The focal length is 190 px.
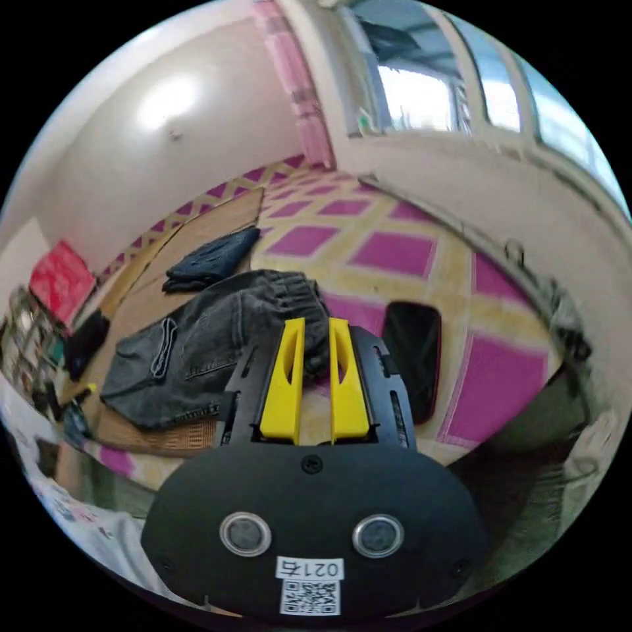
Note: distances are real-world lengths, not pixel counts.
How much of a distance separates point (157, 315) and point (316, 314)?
0.635 meters

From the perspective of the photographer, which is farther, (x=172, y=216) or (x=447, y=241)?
(x=172, y=216)

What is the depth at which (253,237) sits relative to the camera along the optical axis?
0.685m

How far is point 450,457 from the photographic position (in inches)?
7.65

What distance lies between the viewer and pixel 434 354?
10.90 inches

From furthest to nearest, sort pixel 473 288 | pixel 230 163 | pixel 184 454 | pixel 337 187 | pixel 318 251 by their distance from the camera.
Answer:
pixel 230 163
pixel 337 187
pixel 318 251
pixel 473 288
pixel 184 454

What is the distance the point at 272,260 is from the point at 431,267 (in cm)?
47.0

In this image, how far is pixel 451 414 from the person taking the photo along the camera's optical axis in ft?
0.763

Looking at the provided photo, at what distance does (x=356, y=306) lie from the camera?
0.388 meters

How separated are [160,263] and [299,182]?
125.0 centimetres

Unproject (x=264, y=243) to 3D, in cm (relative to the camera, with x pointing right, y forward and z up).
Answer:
(-20.8, 67.4, 30.2)

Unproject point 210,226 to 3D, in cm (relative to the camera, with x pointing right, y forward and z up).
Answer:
(-79.9, 114.1, 70.0)

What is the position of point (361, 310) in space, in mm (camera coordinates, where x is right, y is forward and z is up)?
(88, 380, 22)

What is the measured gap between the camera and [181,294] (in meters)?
0.591

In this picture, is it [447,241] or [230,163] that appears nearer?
[447,241]

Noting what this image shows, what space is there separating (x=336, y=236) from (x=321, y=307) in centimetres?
33.2

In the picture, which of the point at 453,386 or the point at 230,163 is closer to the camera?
the point at 453,386

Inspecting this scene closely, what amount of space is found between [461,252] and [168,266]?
1.400m

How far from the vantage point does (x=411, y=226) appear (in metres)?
0.549

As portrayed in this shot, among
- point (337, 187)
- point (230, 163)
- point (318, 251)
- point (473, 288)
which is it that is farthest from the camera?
point (230, 163)

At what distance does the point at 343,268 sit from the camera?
1.548ft

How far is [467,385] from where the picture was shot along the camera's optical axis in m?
0.249

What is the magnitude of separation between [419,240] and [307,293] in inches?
15.33
